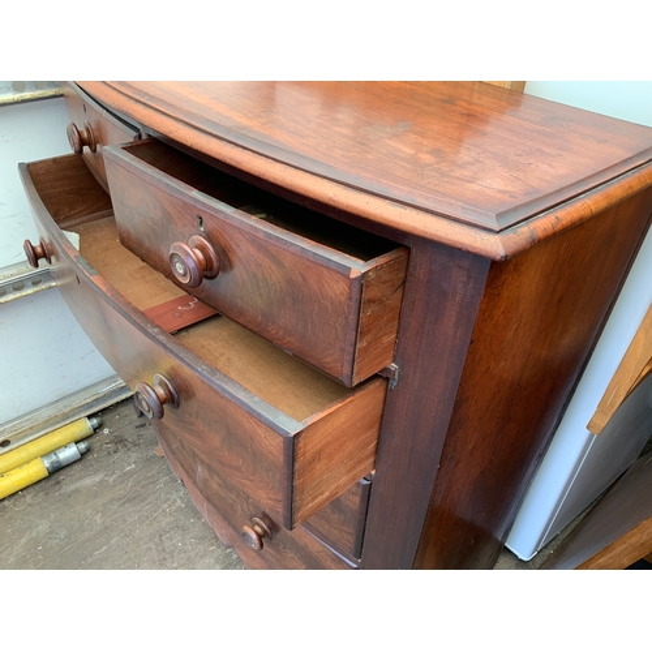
Input: How much is the distance from the round drawer knob located at (193, 261) to the second open drawer located at (204, 361) (m)?
Output: 0.15 m
Input: depth of the round drawer knob located at (193, 261)
Report lengths in m.
Output: 1.28 m
Input: camera to the second open drawer located at (204, 361) distance pls
Report lengths in m.
Output: 1.27 m
Input: If I drew a straight line from the surface at (399, 414) to the surface at (635, 296), how long would it be (m)?
Output: 0.54 m
Input: If I'm looking through this camera, how far away is the surface at (399, 414) (m)?
Output: 1.30 m
Input: what is distance of the surface at (292, 142) to the camera
Report lengths in m.
Output: 1.23 m
Input: Tell me: the surface at (635, 296) or the surface at (357, 313), which is nearer the camera?
Output: the surface at (357, 313)
Input: dist the surface at (292, 142) to the surface at (357, 313) (m)?
Output: 0.27 m
